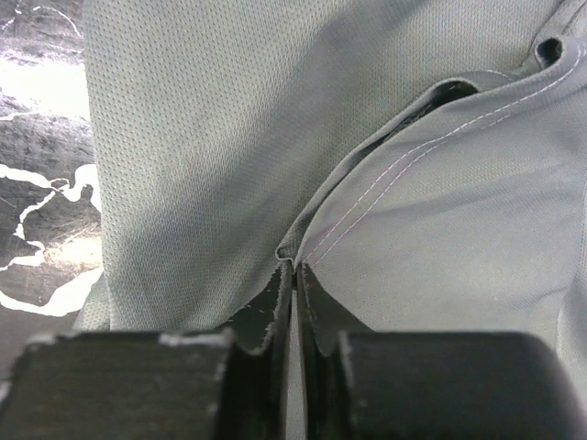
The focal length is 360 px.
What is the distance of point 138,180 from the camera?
0.118 metres

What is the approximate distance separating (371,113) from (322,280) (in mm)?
75

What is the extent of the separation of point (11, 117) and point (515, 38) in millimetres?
194

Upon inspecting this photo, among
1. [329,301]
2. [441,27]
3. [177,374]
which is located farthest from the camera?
[441,27]

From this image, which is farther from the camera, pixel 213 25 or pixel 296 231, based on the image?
pixel 296 231

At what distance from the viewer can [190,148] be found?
0.121 metres

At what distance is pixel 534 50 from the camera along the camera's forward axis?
15.1 centimetres

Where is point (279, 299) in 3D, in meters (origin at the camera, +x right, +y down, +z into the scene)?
(-0.005, 0.021, 0.102)

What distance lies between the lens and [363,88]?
5.68 inches

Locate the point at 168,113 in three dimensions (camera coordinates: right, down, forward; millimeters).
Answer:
(-42, -37, 118)

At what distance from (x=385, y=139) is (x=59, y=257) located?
0.137 metres

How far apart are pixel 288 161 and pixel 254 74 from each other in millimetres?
35

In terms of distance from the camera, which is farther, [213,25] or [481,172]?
[481,172]

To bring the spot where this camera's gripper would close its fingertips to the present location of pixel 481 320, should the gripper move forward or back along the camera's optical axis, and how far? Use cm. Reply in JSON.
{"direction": "forward", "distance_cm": 4.3}

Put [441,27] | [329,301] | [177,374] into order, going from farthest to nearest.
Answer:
[441,27], [329,301], [177,374]

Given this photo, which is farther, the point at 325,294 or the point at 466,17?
the point at 466,17

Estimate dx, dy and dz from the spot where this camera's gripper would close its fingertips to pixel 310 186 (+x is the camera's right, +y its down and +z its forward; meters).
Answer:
(0.007, -0.035, 0.004)

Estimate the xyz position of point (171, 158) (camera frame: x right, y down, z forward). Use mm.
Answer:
(-42, -22, 120)

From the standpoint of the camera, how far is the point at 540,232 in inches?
6.97

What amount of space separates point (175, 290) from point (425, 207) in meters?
0.110

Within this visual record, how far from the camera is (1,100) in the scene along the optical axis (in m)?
0.117

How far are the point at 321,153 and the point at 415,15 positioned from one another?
0.064 metres

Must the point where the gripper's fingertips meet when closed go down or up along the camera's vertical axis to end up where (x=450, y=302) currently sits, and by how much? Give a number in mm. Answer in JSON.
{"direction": "down", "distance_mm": 20}

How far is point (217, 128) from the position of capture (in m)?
0.124

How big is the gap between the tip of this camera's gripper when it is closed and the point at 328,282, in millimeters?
21

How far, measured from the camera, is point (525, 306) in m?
0.197

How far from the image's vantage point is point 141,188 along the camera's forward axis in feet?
0.391
